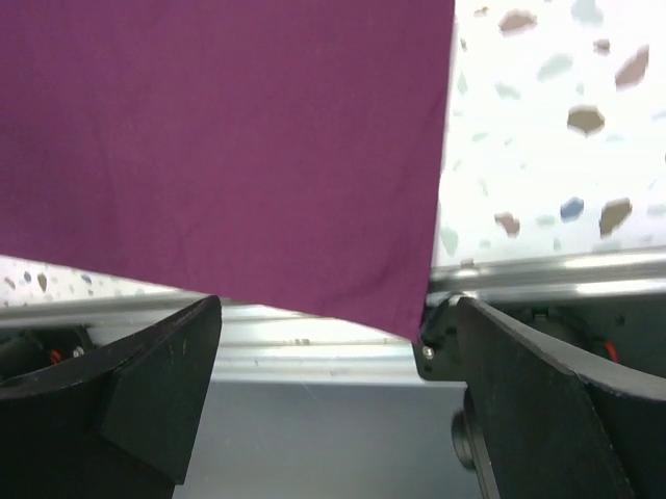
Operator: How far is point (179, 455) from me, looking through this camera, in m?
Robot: 0.111 meters.
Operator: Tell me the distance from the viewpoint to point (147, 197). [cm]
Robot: 38.7 centimeters.
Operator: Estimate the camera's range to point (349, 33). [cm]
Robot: 27.5 centimeters.
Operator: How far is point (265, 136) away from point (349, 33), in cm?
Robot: 9.9 centimeters.
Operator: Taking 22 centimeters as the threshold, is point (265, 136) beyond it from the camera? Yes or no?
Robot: Yes.
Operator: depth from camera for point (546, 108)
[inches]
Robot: 10.1 inches.
